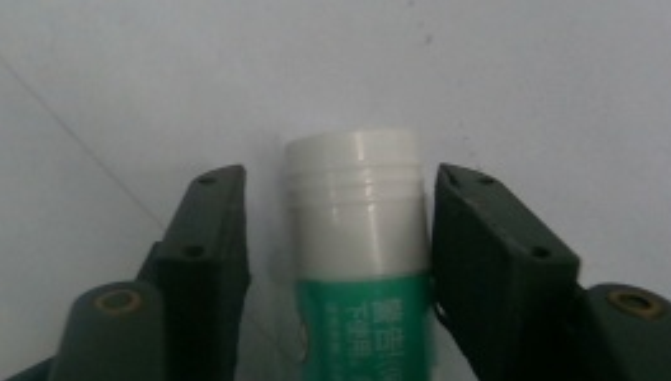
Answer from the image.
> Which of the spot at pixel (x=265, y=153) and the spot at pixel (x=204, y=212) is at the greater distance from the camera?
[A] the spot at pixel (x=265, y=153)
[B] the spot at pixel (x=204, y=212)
[A] the spot at pixel (x=265, y=153)
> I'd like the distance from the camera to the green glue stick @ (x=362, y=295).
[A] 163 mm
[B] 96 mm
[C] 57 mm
[B] 96 mm
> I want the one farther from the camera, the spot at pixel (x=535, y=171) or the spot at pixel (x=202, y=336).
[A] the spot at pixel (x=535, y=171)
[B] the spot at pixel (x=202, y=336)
[A] the spot at pixel (x=535, y=171)
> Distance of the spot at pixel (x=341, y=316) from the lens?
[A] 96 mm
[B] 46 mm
[A] 96 mm
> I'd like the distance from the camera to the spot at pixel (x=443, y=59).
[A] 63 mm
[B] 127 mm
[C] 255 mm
[B] 127 mm
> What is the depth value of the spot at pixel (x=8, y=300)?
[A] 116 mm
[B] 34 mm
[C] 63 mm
[A] 116 mm
